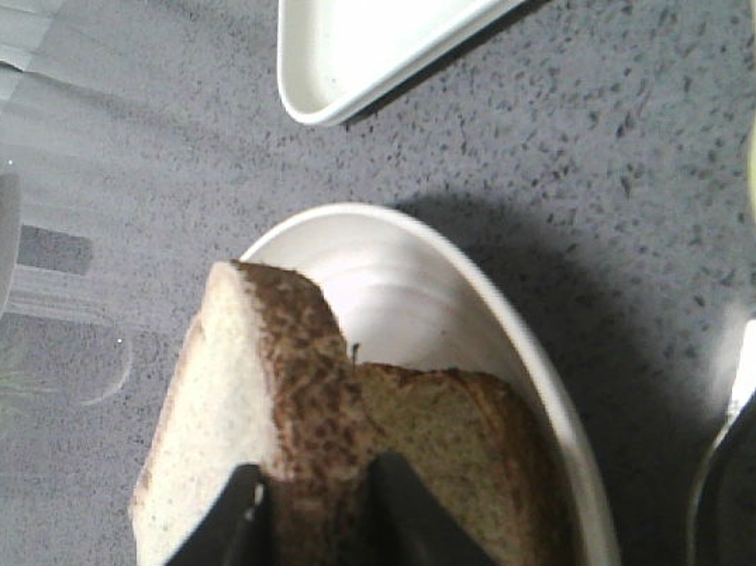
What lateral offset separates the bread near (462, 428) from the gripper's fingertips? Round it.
Right 0.03 metres.

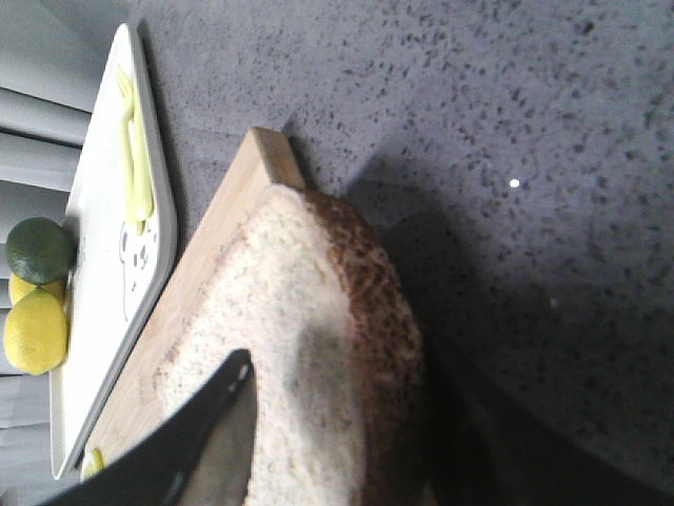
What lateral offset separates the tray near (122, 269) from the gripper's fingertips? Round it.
Left 0.15 metres.

